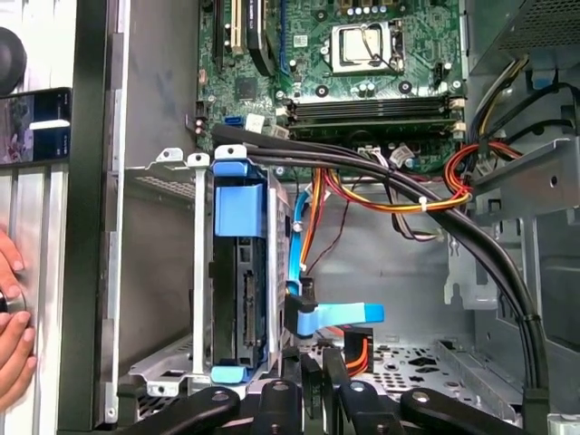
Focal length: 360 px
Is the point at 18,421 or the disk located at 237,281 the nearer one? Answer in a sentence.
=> Looking at the point at 18,421 and the disk located at 237,281, what sits nearer the lens is the disk located at 237,281.
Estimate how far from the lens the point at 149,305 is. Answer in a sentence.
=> The point at 149,305 appears at a camera distance of 9.9 inches.
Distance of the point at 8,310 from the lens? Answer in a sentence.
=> The scene depth at the point at 8,310 is 14.3 inches.
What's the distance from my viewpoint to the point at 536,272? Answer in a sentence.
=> The distance between the lens and the point at 536,272 is 8.0 inches.
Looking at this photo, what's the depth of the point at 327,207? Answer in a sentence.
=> Relative to the camera, the point at 327,207 sits at a depth of 13.3 inches.
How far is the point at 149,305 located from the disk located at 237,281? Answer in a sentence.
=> The point at 149,305 and the disk located at 237,281 are 3.9 inches apart.
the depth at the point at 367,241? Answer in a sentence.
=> Looking through the camera, the point at 367,241 is about 13.0 inches away.
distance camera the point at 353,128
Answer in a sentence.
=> The camera is separated from the point at 353,128 by 11.5 inches.
